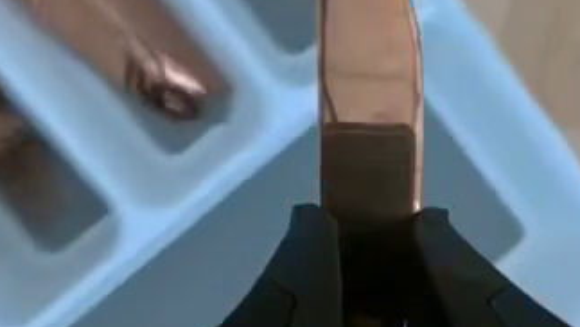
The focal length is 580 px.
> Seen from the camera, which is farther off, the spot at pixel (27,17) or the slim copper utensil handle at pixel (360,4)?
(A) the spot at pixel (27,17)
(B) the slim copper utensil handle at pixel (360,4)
A
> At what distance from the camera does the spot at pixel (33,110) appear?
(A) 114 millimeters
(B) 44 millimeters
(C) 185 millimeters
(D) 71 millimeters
C
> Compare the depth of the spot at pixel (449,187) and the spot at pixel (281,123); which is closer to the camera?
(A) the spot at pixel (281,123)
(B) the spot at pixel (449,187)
A
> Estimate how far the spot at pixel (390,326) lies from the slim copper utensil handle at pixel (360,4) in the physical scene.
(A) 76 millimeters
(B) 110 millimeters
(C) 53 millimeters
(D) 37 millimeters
C
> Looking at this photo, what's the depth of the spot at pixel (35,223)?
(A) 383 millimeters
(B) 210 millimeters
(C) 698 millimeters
B
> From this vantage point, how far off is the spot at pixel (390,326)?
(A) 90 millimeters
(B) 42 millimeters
A
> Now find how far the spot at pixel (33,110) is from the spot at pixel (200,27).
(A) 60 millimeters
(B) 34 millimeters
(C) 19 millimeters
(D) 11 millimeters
A
